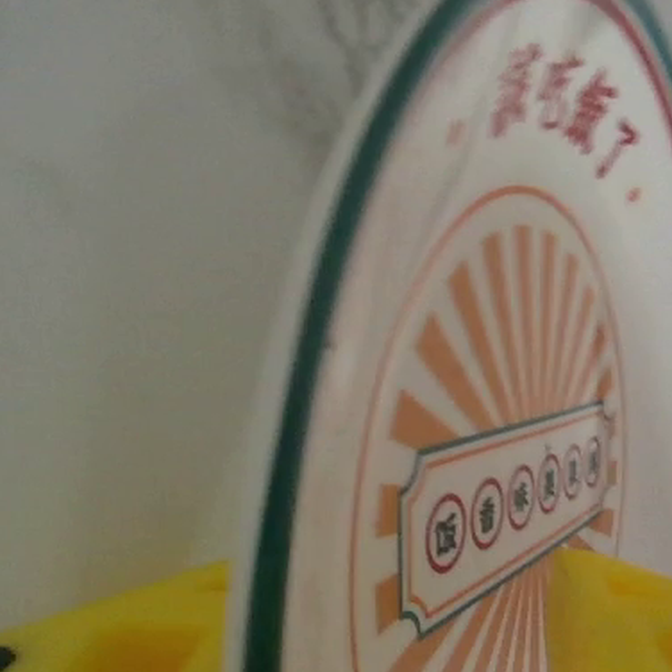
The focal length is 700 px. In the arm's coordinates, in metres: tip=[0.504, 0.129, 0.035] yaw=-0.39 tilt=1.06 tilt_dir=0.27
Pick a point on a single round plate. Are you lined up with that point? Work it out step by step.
Single round plate: at (515, 440)
Going straight down, the gripper lands at: (374, 572)
Offset right in the image ≈ 0.042 m
Offset up in the image ≈ 0.017 m
Image right, in the arm's axes = (cos(yaw), sin(yaw)) = (cos(-0.39), sin(-0.39)) = (0.925, -0.380)
Image up, in the arm's axes = (-sin(yaw), cos(yaw)) = (0.380, 0.925)
Move = offset right × image right + offset up × image up = 0.042 × (0.925, -0.380) + 0.017 × (0.380, 0.925) = (0.045, 0.000) m
New position = tip + move = (0.504, 0.129) + (0.045, 0.000) = (0.549, 0.129) m
Distance to move = √(0.045² + 0.000²) = 0.045 m
Lined up (within 0.02 m)? 0.045 ≥ 0.02, so no
